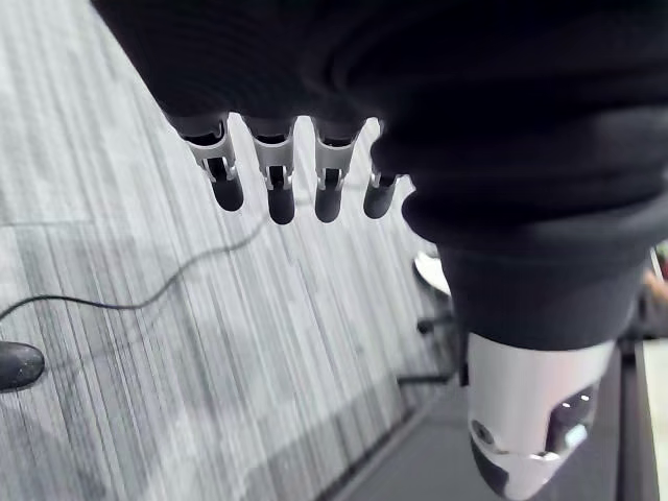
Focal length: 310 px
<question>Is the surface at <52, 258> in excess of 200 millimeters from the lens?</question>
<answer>Yes</answer>
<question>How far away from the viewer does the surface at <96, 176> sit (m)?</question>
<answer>The surface at <96, 176> sits about 0.59 meters away.</answer>
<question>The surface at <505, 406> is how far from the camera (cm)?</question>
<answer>About 9 centimeters.</answer>
